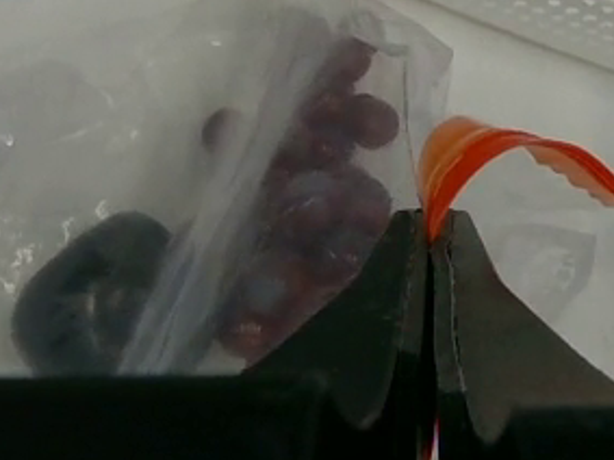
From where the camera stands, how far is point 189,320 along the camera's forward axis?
1.108ft

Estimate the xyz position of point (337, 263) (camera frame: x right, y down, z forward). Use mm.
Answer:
(13, 14, 364)

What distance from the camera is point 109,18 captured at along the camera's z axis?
353mm

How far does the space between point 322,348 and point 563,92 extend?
39.3 cm

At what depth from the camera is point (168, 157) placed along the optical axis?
349 millimetres

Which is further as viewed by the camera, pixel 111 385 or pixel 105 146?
pixel 105 146

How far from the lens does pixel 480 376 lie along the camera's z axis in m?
0.079

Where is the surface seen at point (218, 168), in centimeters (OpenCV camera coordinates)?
(-3.6, -2.6, 35.8)

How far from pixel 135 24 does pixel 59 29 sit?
0.030 m

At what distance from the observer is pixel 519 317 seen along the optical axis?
0.095 m

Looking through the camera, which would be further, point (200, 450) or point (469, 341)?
point (469, 341)

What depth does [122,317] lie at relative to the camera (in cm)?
32.4

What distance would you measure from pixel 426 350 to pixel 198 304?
25.5cm

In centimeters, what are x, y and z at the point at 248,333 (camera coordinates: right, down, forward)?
(-2.2, 3.9, 34.5)

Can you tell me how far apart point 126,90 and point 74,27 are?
0.032m

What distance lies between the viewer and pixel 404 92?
399mm

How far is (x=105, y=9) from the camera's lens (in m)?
0.352

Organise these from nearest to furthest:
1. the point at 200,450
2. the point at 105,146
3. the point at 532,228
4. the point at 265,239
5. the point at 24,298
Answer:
the point at 200,450, the point at 24,298, the point at 105,146, the point at 265,239, the point at 532,228

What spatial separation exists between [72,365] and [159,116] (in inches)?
4.01

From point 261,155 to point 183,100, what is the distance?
0.040 metres

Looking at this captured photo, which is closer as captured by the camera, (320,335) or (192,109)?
(320,335)

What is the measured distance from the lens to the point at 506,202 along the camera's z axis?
41.8cm

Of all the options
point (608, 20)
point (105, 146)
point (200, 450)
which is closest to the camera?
point (200, 450)
